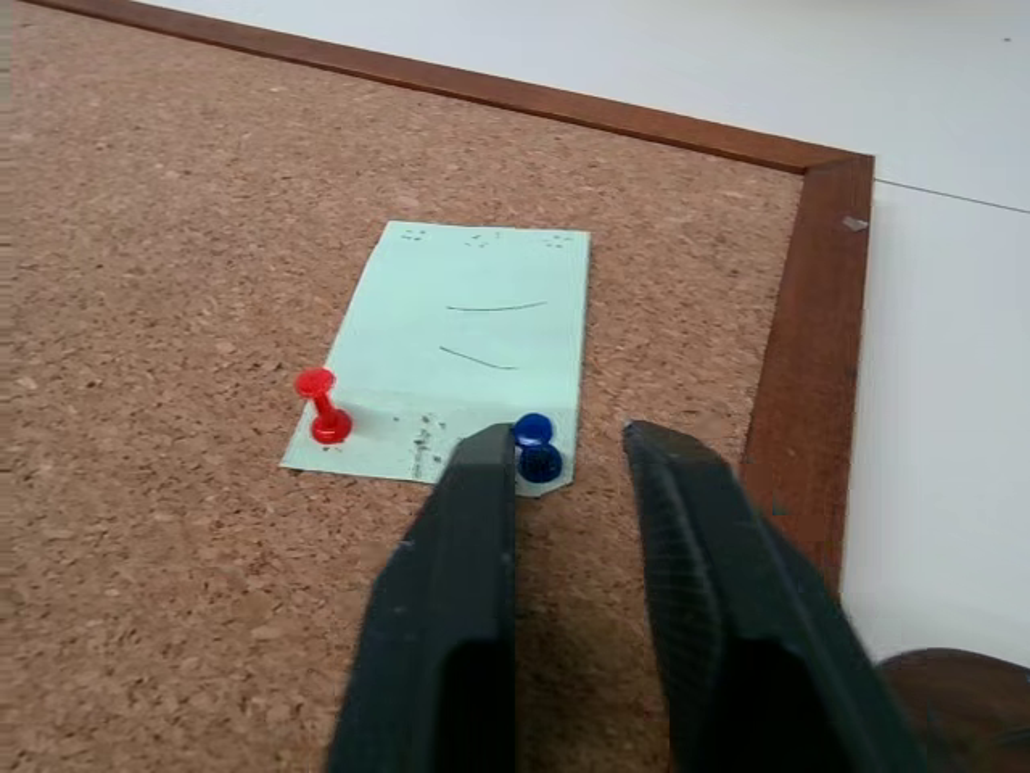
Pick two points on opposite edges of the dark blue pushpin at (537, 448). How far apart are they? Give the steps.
Real size ≈ 1.2 cm
Opposite edges: (532, 415), (543, 483)
Size in the image = √((543 - 532)² + (483 - 415)²) = 69 px
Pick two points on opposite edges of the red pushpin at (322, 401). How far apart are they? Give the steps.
Real size ≈ 1.4 cm
Opposite edges: (311, 369), (338, 443)
Size in the image = √((338 - 311)² + (443 - 369)²) = 79 px
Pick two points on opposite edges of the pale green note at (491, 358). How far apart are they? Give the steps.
Real size ≈ 5.1 cm
Opposite edges: (332, 345), (581, 366)
Size in the image = √((581 - 332)² + (366 - 345)²) = 250 px
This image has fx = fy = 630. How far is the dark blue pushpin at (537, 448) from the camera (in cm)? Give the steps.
Distance from the camera = focal length · real size / size in the image = 630 · 1.2 / 69 = 11.0 cm
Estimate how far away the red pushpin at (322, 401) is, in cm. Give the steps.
Distance from the camera = focal length · real size / size in the image = 630 · 1.4 / 79 = 11.2 cm
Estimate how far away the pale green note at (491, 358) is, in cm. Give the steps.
Distance from the camera = focal length · real size / size in the image = 630 · 5.1 / 250 = 12.9 cm
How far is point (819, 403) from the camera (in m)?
0.12
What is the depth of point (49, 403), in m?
0.12
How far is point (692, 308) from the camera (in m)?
0.14
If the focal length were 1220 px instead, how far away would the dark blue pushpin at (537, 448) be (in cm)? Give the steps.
Distance from the camera = focal length · real size / size in the image = 1220 · 1.2 / 69 = 21.2 cm
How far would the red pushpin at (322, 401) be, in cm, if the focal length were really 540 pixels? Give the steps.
Distance from the camera = focal length · real size / size in the image = 540 · 1.4 / 79 = 9.6 cm
